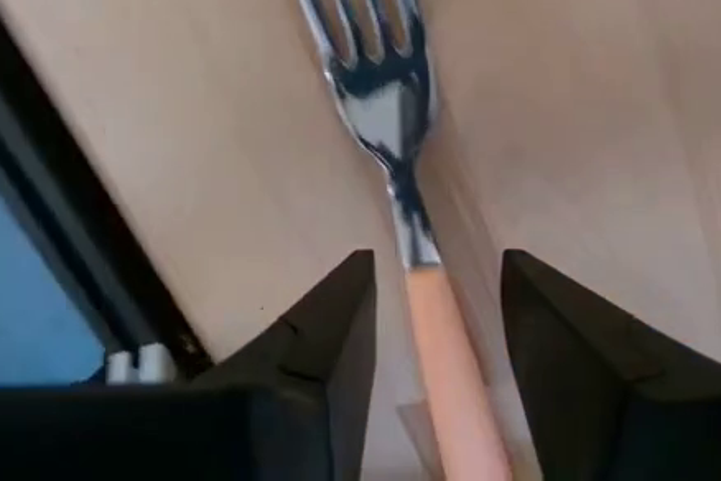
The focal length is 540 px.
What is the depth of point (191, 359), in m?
0.161
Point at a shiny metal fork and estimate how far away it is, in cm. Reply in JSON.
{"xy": [382, 83], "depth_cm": 11.8}
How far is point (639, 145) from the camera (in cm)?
11.9
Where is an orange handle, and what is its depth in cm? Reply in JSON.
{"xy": [473, 455], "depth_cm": 13.5}
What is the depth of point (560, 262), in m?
0.132
